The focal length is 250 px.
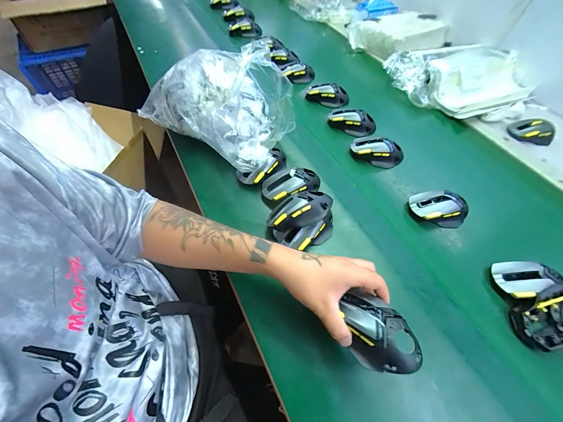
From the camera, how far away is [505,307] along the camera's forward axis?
0.40m

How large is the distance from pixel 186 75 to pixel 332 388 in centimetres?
58.3

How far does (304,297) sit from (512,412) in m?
0.31

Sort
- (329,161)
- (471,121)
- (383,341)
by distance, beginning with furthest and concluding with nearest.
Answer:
1. (471,121)
2. (329,161)
3. (383,341)

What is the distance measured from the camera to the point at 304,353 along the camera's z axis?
0.35 m

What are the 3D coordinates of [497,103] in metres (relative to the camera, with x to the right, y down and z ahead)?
(0.540, -0.268, 0.627)

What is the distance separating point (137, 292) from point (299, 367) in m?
0.25

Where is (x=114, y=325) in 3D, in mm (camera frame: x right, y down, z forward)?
(-199, 136, 299)

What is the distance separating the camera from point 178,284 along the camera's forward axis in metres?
0.53

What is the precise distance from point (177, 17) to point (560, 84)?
136.9 centimetres

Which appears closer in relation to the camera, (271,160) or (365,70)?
(271,160)

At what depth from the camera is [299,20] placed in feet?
3.31

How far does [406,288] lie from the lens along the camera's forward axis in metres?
0.40

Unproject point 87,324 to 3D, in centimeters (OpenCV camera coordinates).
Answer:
(-18.9, 11.0, 24.3)

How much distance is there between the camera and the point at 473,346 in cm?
36.2

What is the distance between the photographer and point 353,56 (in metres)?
0.84

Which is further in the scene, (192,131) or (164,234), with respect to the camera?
(192,131)

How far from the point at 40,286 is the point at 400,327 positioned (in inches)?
14.04

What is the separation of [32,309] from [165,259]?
0.593ft

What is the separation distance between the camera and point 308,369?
343mm

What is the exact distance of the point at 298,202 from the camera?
0.42 metres

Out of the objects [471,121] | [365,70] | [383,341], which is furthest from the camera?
[365,70]

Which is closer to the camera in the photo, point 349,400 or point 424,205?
point 349,400
